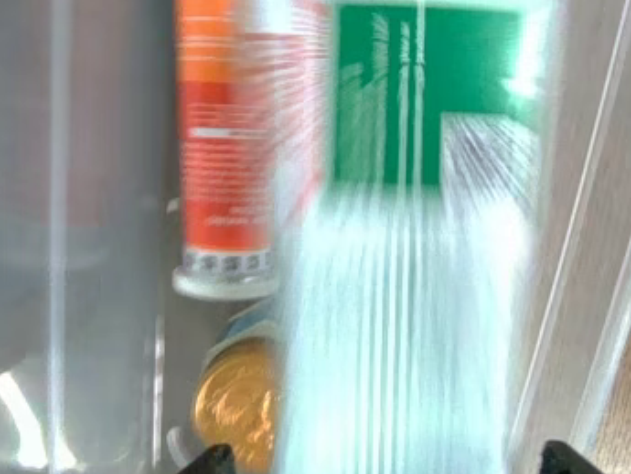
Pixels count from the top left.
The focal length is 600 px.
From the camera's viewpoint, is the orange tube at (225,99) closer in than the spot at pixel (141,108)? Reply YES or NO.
YES

